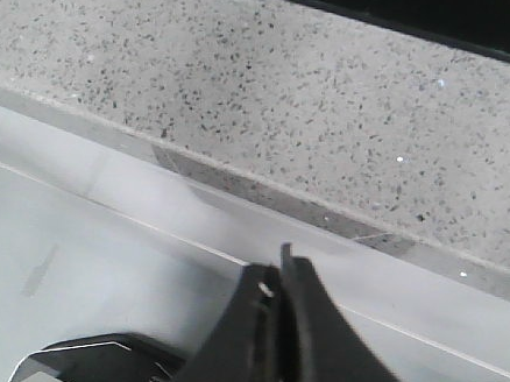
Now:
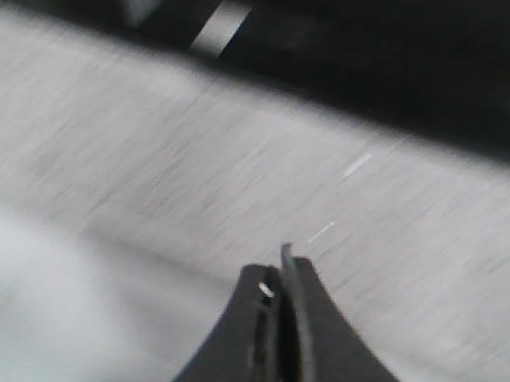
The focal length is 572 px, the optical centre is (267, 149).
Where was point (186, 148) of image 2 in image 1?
[241, 78]
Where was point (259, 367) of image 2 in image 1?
on the gripper
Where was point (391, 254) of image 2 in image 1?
[465, 193]
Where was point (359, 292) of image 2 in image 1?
[429, 235]
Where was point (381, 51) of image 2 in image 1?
out of view
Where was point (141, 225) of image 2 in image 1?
[197, 163]
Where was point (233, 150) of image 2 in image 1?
[291, 80]
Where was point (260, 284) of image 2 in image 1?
on the gripper
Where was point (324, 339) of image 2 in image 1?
on the gripper
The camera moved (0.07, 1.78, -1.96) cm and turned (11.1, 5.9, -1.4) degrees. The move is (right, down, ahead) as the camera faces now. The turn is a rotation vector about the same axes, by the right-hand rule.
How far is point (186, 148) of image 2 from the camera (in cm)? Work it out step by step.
In image 1: (241, 78)
Lens distortion: small
With the camera's turn undone = (241, 78) rotated by (-11.1, -5.9, 1.4) degrees = (182, 188)
Shift in y = 188 - 148 = 40 px
Pixels from centre = 188 - 149 = 39 px
Depth = (focal length × move down - pixels from centre × move ahead) / shift = (572 × 1.78 - 39 × (-1.96)) / 40 = (1018.16 - (-76.44)) / 40 = 1094.6 / 40 = 27.4 cm
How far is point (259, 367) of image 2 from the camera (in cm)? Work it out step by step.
In image 1: it moves with the camera, so can't triangulate
Depth ≈ 7.7 cm
